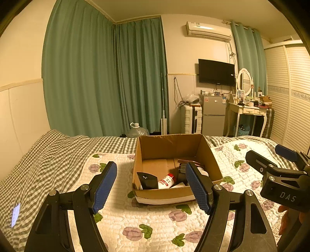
Seen from the camera, the red cap at (x=171, y=176) lies at a depth of 0.3 meters.
The open cardboard box at (x=210, y=161) has a depth from the camera of 0.3 meters.
In the depth comparison of the black block at (x=147, y=180) and pixel (x=175, y=69), the closer one is the black block at (x=147, y=180).
Looking through the camera, pixel (x=142, y=47) is about 1.8 meters away.
